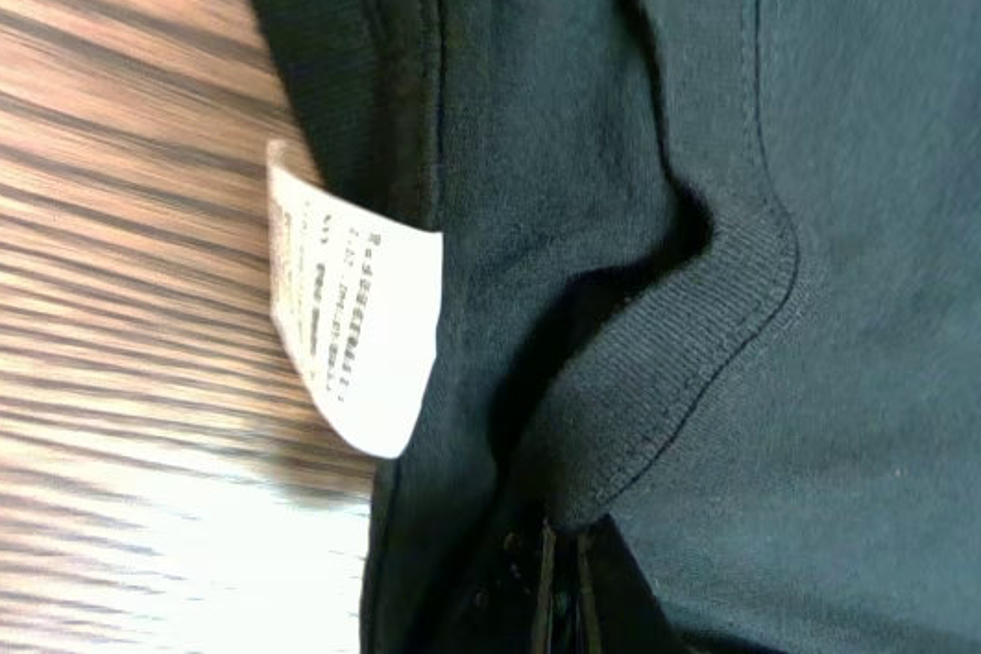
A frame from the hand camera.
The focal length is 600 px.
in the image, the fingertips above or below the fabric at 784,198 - below
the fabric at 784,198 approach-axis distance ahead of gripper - 4 centimeters
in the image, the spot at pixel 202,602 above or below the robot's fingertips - below
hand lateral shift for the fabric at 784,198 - right by 4 centimeters
